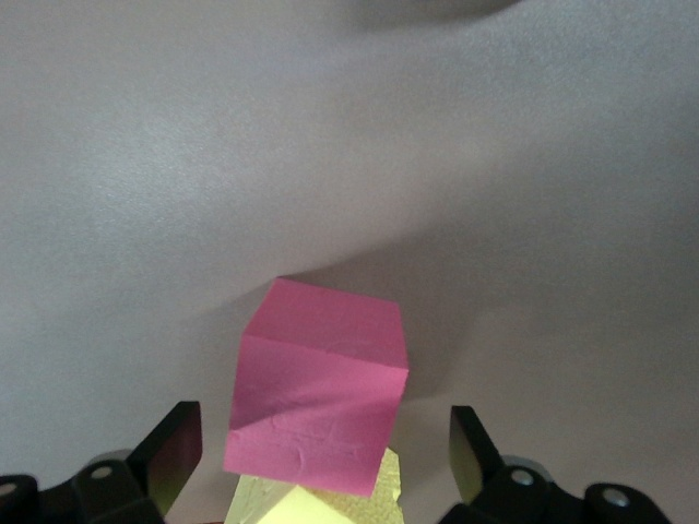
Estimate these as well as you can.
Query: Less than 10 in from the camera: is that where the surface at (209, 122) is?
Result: yes
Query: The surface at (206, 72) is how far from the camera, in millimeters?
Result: 174 mm.
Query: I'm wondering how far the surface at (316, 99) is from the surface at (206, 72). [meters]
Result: Close to 0.046 m.
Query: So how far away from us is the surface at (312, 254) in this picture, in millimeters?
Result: The camera is 197 mm from the surface at (312, 254).
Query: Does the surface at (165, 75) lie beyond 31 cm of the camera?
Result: no
